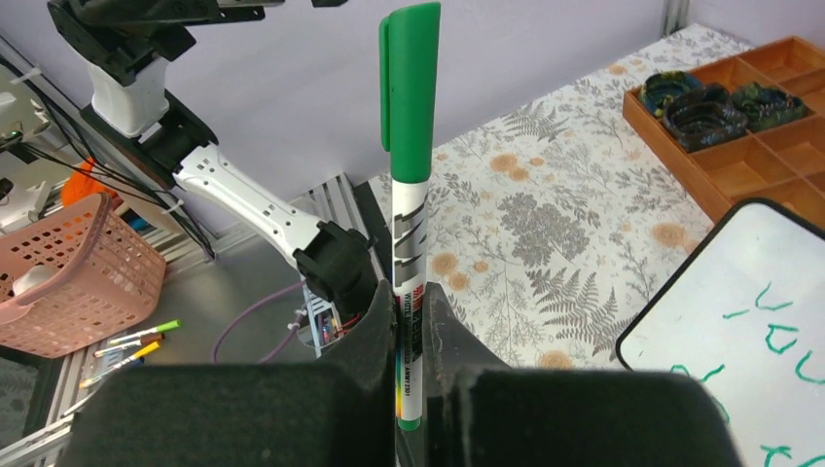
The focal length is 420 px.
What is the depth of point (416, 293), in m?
0.12
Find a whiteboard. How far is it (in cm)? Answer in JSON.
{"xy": [743, 291], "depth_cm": 34.2}
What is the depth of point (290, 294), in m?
0.68
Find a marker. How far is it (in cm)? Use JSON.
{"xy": [408, 33], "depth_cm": 9.3}
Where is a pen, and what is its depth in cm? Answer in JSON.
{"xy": [153, 345], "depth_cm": 68.5}
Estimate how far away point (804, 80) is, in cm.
59.1
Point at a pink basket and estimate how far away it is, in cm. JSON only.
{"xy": [95, 299], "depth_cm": 66.0}
